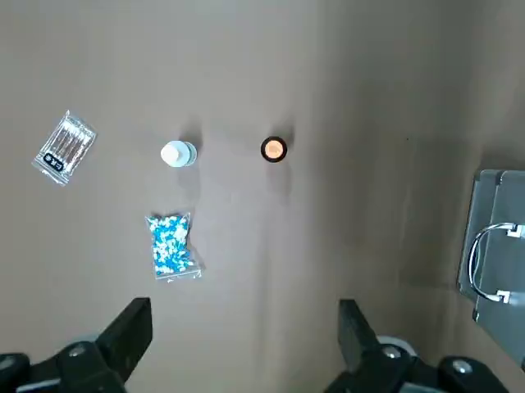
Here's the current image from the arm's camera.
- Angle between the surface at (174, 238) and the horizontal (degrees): 10 deg
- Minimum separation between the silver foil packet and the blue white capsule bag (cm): 16.9 cm
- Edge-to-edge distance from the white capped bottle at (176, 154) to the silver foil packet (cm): 17.4 cm
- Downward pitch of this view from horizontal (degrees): 82 deg
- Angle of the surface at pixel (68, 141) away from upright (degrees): 90 deg
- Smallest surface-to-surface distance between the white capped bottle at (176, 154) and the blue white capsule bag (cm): 9.7 cm
